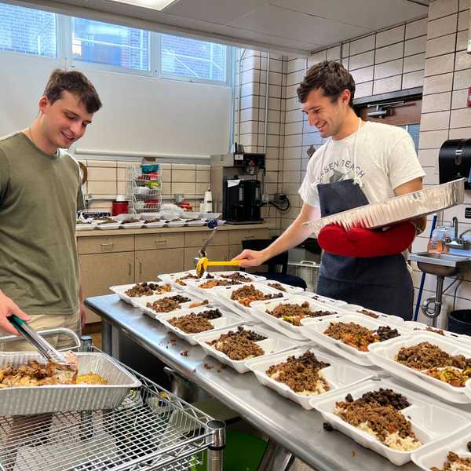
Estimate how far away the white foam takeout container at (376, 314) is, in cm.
160.1
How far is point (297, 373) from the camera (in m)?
1.194
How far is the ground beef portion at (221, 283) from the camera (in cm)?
206.2
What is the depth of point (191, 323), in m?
1.580
